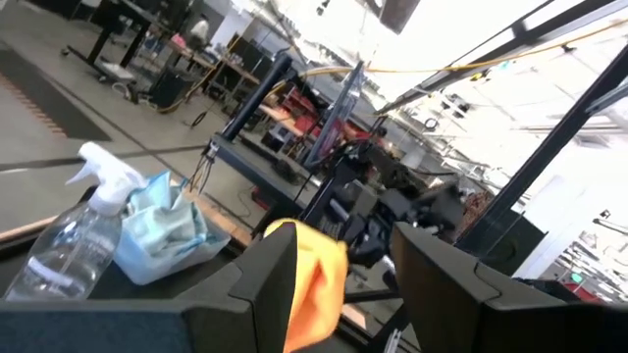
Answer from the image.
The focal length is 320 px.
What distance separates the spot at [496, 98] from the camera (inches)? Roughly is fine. 186 in
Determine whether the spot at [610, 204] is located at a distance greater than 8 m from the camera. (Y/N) N
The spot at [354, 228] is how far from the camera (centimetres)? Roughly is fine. 48 cm
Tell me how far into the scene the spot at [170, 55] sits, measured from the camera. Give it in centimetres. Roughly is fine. 476 cm
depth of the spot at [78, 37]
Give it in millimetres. 4596 mm
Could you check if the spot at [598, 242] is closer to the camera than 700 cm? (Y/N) Y
